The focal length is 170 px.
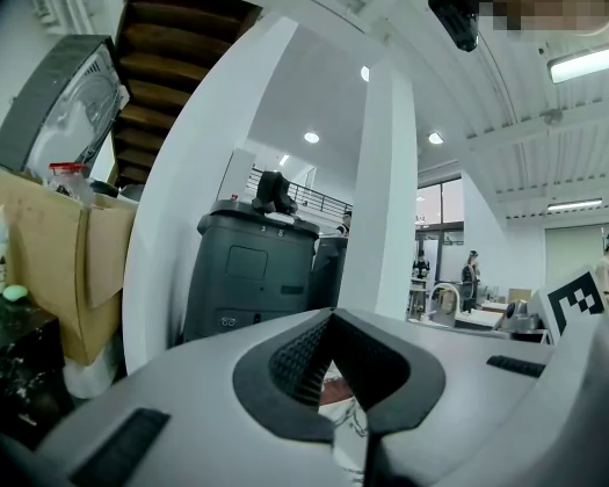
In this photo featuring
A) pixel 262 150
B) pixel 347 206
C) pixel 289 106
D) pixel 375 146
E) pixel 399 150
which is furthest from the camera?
pixel 347 206

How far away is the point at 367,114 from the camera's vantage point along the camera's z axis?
0.876 meters

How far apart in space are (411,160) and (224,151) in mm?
1467

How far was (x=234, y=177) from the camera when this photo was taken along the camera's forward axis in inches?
73.25

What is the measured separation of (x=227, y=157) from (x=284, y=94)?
4.075 meters

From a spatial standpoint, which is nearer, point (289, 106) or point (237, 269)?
point (237, 269)

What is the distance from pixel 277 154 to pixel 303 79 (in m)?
2.808

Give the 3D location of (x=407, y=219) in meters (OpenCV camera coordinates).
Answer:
(0.452, -0.100, 0.682)

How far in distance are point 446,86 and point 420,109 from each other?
368mm

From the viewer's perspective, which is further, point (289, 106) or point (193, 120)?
point (289, 106)

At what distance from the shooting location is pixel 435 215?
5056 mm

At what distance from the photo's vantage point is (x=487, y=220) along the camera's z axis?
347.3 centimetres

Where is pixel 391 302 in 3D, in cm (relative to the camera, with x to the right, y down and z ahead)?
(34.1, 24.3, 63.7)

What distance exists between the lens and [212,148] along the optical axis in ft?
3.112

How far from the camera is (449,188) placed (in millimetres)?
4652

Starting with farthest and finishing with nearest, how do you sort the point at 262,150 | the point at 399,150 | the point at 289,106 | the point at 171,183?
the point at 262,150
the point at 289,106
the point at 399,150
the point at 171,183

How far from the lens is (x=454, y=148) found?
155.2 cm

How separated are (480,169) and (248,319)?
3.188 metres

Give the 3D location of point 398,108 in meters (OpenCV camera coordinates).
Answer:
(0.484, -0.723, 0.690)

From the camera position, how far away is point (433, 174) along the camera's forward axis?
498.4 centimetres

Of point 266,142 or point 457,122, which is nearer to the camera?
point 457,122

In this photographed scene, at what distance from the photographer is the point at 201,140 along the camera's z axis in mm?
668

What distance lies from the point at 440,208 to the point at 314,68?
5.869 meters
